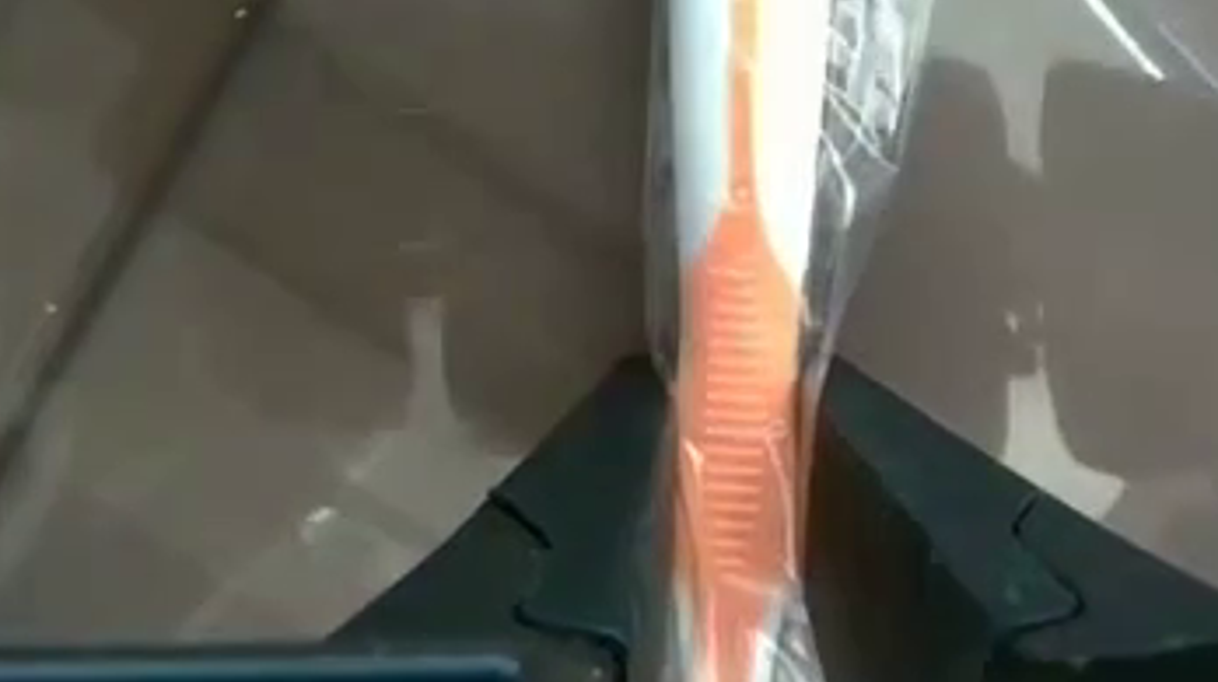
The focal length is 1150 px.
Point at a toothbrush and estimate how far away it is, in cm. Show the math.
Position in the image: (733, 117)
Edges: (678, 224), (811, 228)
Apparent size = √((811 − 678)² + (228 − 224)²) = 133 px
Physical size ≈ 1.1 cm
Depth = focal length × physical size / apparent size = 1150 × 1.1 / 133 = 9.5 cm
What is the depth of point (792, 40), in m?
0.096
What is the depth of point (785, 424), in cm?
9.7
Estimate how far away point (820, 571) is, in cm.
9.5
